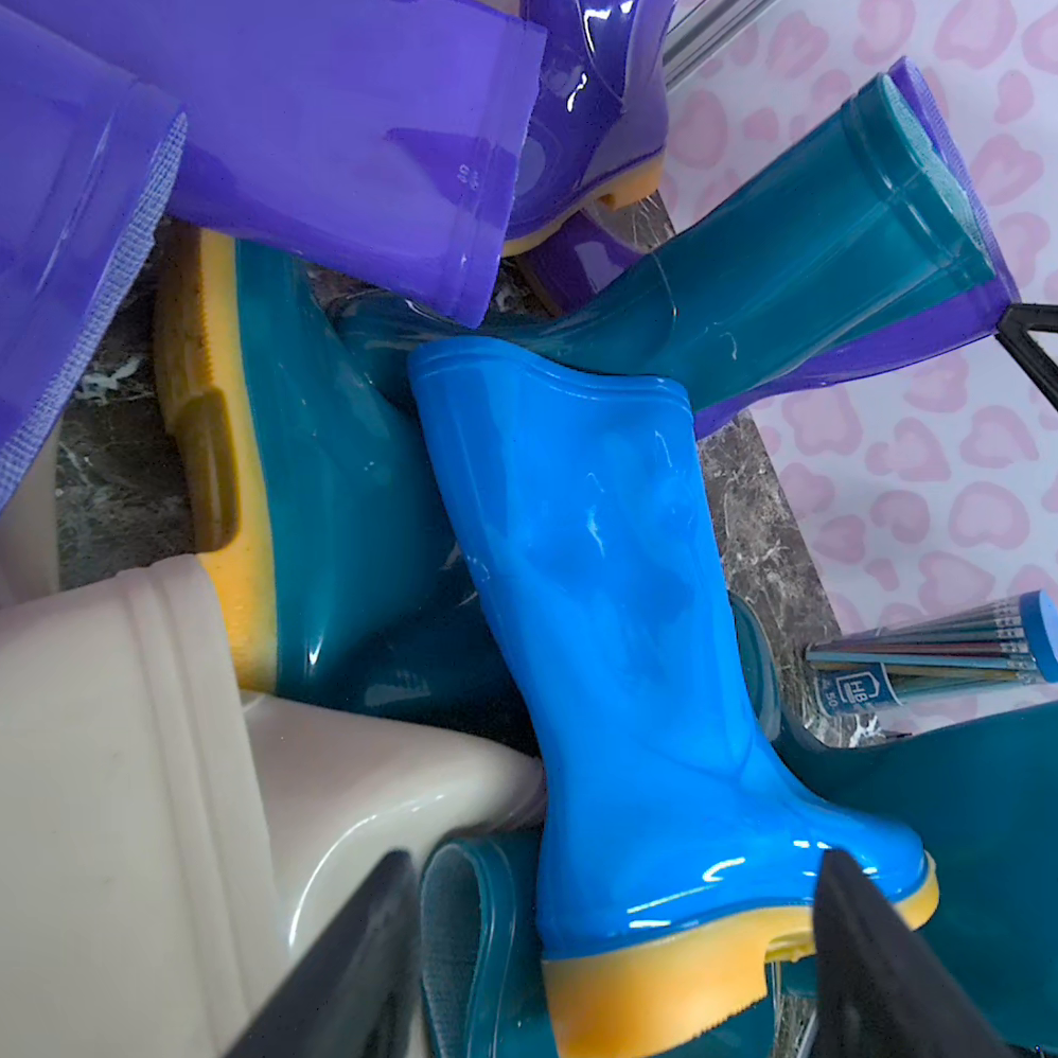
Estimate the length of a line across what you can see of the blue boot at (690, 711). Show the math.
Physical span ≈ 26.5 cm
Edge pixels: (617, 377), (754, 1002)
Span in the image = √((754 - 617)² + (1002 - 377)²) = 640 px
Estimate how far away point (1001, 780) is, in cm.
37.2
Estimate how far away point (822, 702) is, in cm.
66.4
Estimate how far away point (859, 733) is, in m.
0.72
